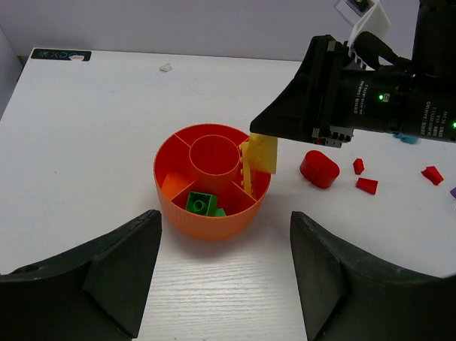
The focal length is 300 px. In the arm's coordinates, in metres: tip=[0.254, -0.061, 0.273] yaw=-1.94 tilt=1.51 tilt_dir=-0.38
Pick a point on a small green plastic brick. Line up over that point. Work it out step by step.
Small green plastic brick: at (201, 203)
Spot straight below the gripper: (198, 320)
Offset right in the image: about -0.009 m
Offset up in the image: about 0.115 m
Image right, in the arm's axes = (cos(yaw), sin(yaw)) = (cos(-1.94), sin(-1.94)) = (-0.361, -0.933)
Image up, in the arm's axes = (-sin(yaw), cos(yaw)) = (0.933, -0.361)
Move = offset right * image right + offset up * image up = -0.009 * (-0.361, -0.933) + 0.115 * (0.933, -0.361) = (0.111, -0.033) m
Goal = tip + move = (0.254, -0.061) + (0.111, -0.033) = (0.365, -0.094) m
Distance to move = sqrt(0.111^2 + (-0.033)^2) = 0.116 m
Already lined up (within 0.02 m)? 0.116 >= 0.02, so no
